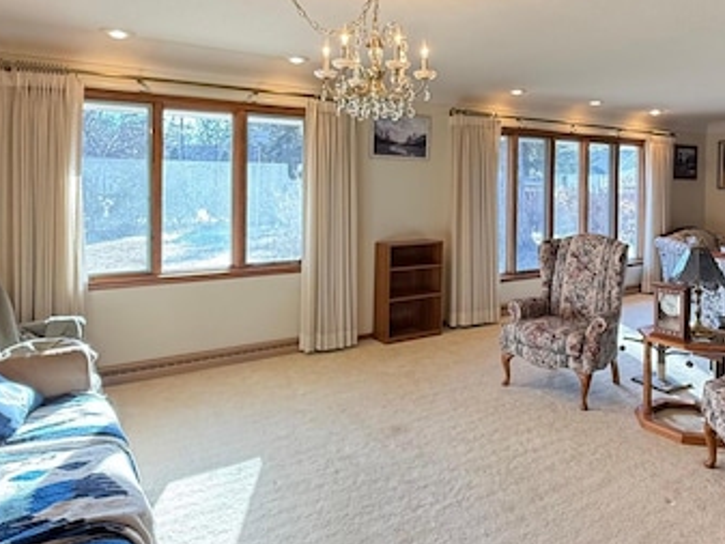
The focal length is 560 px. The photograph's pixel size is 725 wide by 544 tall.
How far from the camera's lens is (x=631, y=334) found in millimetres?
5305

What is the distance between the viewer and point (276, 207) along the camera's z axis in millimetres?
4873

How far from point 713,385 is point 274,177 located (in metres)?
3.50

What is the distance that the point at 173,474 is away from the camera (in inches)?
120

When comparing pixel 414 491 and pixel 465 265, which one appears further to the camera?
pixel 465 265

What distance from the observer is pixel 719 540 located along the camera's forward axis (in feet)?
7.74

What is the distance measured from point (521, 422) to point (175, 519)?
1.95m

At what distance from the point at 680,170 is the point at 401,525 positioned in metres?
7.07

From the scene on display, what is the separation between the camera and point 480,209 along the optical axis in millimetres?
5668

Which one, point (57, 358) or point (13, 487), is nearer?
point (13, 487)

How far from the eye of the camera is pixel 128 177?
4.30 meters

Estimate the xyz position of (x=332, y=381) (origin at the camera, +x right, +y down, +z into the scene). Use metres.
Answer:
(-0.19, 0.75, 4.32)

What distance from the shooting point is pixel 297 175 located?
4.87 m

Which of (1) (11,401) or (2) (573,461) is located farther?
(2) (573,461)

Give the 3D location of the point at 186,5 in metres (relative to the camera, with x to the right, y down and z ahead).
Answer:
(-0.93, -1.43, 2.92)

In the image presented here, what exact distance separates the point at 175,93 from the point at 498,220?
3420 millimetres

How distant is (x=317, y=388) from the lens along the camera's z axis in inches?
165

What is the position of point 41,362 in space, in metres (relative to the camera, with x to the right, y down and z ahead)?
(-1.44, 0.38, 2.84)

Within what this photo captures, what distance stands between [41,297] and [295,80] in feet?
7.86

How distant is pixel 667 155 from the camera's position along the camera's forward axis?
7099 millimetres

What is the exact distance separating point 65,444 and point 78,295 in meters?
1.99

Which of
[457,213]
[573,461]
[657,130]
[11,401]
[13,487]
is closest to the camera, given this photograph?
[13,487]

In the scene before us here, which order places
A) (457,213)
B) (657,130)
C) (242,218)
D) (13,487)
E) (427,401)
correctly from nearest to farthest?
(13,487) < (427,401) < (242,218) < (457,213) < (657,130)
